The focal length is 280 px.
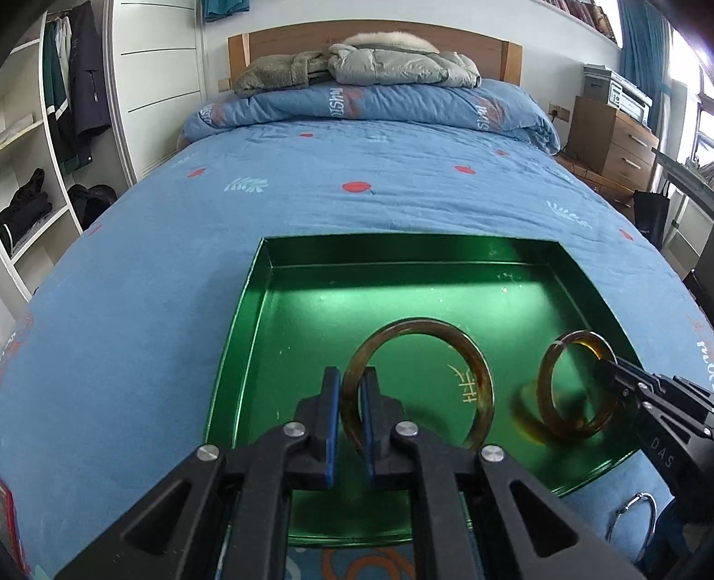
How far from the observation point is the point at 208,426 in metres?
0.112

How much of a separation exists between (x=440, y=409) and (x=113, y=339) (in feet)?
0.921

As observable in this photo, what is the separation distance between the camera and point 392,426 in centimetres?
7.8

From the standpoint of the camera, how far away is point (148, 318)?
206mm

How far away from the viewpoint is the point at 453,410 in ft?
0.498

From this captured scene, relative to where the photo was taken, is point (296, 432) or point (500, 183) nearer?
point (296, 432)

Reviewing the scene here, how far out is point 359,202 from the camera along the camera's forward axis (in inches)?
13.87

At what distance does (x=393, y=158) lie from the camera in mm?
513

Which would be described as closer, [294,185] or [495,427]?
[495,427]

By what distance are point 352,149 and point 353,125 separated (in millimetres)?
321

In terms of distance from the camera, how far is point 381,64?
0.756 metres

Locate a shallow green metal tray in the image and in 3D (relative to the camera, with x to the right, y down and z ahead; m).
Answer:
(245, 322), at (-0.075, 0.021, 0.178)

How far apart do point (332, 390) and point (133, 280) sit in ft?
0.957

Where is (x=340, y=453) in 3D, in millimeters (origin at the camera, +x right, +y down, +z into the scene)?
(-9, 88, 133)

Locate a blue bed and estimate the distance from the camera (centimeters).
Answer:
(125, 276), 25.5 centimeters

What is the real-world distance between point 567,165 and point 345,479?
1.564 meters

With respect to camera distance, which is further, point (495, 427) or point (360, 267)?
point (360, 267)

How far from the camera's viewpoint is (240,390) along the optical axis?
0.511ft

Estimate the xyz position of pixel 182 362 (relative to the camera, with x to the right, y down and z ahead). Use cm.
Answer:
(-13.0, 5.3, 17.5)
